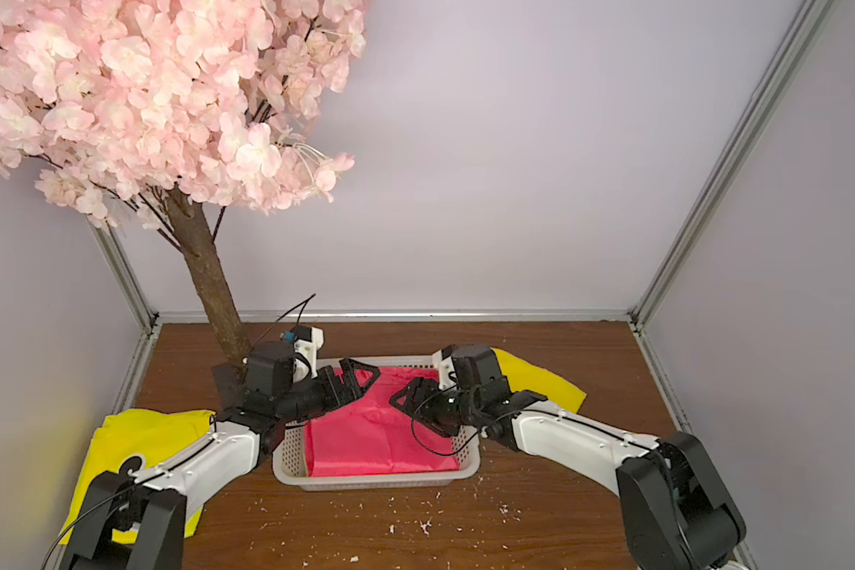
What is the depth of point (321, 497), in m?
0.940
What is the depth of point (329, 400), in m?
0.797
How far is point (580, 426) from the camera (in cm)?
61.1
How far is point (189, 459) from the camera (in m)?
0.564
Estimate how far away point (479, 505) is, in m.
0.938
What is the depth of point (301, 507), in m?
0.939
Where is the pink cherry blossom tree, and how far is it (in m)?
(198, 90), 0.513 m
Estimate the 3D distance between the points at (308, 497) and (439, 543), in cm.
24.4
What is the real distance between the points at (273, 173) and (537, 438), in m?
0.442
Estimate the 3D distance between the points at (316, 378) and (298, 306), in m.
0.140
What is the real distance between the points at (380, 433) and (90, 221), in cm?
56.5
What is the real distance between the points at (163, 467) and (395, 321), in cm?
77.4
